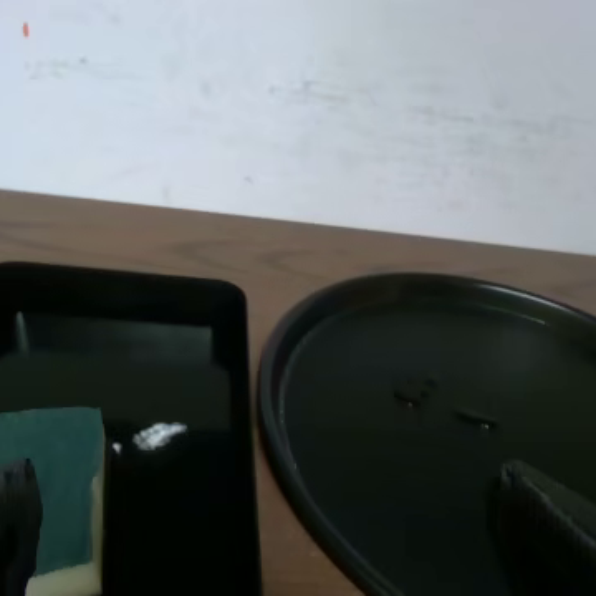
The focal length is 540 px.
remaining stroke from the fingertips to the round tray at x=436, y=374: 26.8 cm
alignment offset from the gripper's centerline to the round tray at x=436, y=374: Right 12.9 cm and down 15.7 cm
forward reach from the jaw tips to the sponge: 13.8 cm
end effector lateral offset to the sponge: Left 10.5 cm
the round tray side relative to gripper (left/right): Right
